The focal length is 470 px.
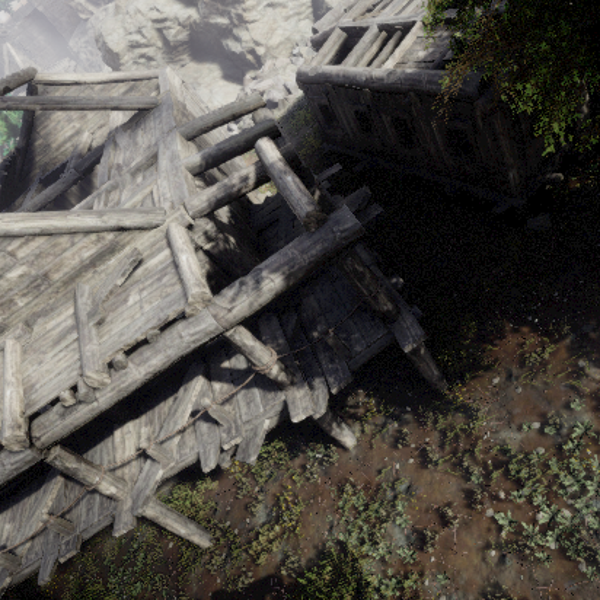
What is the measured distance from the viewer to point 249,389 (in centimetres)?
970

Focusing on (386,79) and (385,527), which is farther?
(386,79)

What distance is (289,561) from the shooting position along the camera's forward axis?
374 inches

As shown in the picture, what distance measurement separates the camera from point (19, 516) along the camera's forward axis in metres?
11.0

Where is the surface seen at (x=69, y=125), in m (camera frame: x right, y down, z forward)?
(-9.69, -7.20, 20.68)

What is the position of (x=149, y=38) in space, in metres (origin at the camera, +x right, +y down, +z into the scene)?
(-8.52, -14.69, 28.21)

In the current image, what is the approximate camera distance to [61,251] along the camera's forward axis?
915cm

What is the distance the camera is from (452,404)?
32.1 ft

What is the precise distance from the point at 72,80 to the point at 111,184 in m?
9.56

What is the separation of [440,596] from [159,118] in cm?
1497

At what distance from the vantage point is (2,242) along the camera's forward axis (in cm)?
880

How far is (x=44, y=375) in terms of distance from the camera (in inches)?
344

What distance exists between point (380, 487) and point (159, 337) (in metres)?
5.45

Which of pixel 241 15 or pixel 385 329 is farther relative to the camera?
pixel 241 15

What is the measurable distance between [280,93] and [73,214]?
16987 millimetres

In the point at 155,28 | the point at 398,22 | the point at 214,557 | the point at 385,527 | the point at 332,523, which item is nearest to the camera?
the point at 385,527

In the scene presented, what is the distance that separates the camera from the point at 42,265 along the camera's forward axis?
9228mm

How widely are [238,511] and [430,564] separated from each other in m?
4.96

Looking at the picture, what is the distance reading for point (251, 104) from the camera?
12.9 meters

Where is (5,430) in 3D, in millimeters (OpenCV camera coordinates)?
(-5121, 2307, 8112)

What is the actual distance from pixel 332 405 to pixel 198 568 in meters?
5.06

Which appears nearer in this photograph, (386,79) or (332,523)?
(332,523)

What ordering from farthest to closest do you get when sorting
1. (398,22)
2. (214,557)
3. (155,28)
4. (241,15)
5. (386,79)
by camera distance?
1. (155,28)
2. (241,15)
3. (398,22)
4. (386,79)
5. (214,557)
